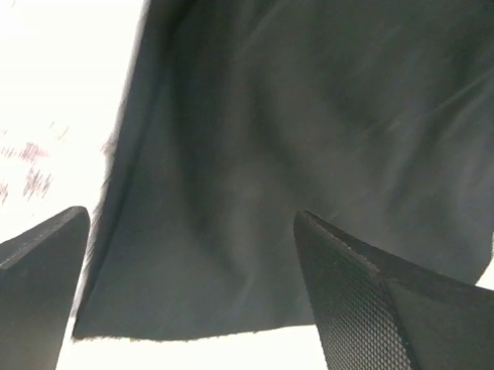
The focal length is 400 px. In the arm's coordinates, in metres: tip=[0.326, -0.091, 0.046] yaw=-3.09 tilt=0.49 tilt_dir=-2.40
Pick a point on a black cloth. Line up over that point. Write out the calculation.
Black cloth: pixel (337, 79)
Where the gripper would land: (163, 177)
Error right in the picture: about 0.081 m
Error up in the picture: about 0.035 m
Picture right, in the arm's axes = (cos(yaw), sin(yaw)) = (cos(-3.09), sin(-3.09)) = (-0.999, -0.052)
Picture up, in the arm's axes = (-sin(yaw), cos(yaw)) = (0.052, -0.999)
Move = error right * picture right + error up * picture up = 0.081 * (-0.999, -0.052) + 0.035 * (0.052, -0.999) = (-0.079, -0.039) m
Target = tip + move = (0.326, -0.091) + (-0.079, -0.039) = (0.247, -0.130) m
Distance to move = sqrt((-0.079)^2 + (-0.039)^2) = 0.088 m
Lined up before moving (within 0.02 m)? 0.088 >= 0.02, so no
